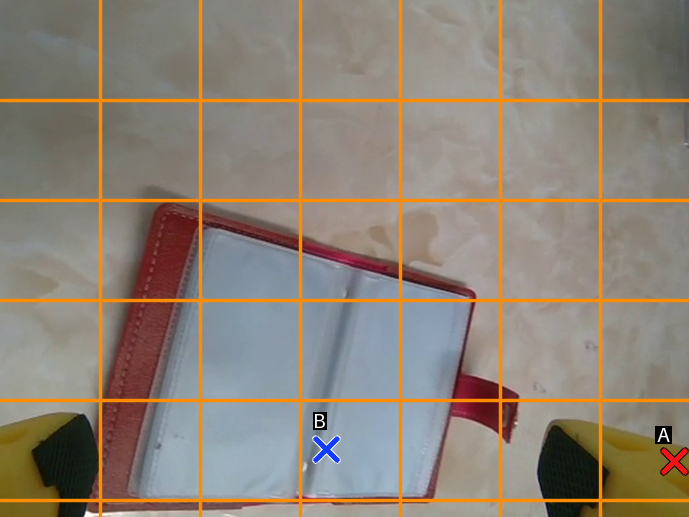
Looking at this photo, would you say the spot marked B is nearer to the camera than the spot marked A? No
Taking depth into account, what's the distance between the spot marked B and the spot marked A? 0.143 m
